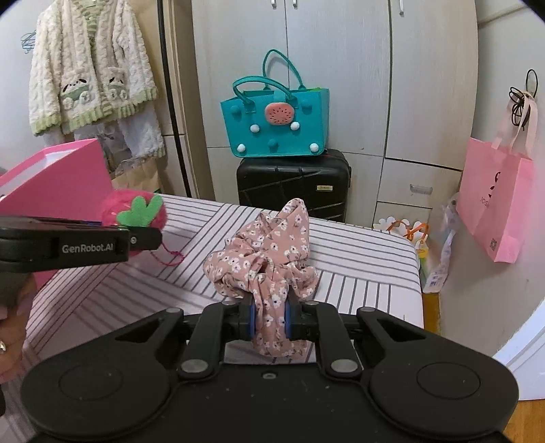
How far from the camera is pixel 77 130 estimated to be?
0.761 m

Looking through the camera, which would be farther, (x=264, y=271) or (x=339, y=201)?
(x=339, y=201)

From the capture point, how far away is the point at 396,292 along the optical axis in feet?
0.621

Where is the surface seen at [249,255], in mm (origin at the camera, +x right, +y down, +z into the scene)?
(-11, 10, 141)

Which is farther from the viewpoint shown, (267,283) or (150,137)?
(150,137)

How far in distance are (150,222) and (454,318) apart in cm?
99.2

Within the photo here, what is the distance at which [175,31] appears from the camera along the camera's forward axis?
2.603ft

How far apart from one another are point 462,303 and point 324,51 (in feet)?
3.231

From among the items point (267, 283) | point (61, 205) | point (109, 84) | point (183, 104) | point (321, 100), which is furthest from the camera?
point (183, 104)

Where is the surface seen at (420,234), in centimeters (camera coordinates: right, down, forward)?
(59.0, -0.6, 86.3)

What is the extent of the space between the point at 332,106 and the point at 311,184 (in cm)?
31.4

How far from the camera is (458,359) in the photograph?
0.049 metres

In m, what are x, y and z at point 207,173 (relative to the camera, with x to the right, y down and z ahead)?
(-0.321, -0.335, 1.291)

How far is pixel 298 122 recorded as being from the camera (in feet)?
2.233

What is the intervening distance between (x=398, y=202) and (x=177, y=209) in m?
0.892

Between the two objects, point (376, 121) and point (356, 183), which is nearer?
point (376, 121)

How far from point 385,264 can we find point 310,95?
58.6 centimetres

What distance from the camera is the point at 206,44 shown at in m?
0.719

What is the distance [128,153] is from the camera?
1.209 meters

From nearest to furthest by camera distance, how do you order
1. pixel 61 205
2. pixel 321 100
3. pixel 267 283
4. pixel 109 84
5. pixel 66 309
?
1. pixel 267 283
2. pixel 66 309
3. pixel 61 205
4. pixel 321 100
5. pixel 109 84

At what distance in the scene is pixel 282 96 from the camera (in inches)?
25.32

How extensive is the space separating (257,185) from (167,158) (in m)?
0.691

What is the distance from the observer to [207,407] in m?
0.043
